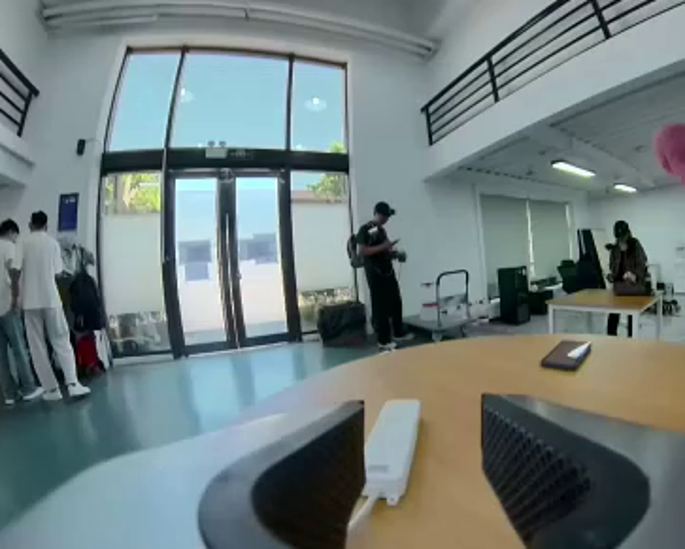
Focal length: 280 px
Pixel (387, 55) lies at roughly 4.07 m from the camera.
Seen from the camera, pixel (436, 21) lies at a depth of 3.46 m.
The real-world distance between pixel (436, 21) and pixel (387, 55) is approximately 1.00 m.
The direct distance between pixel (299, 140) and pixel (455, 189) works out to 2.61 m.
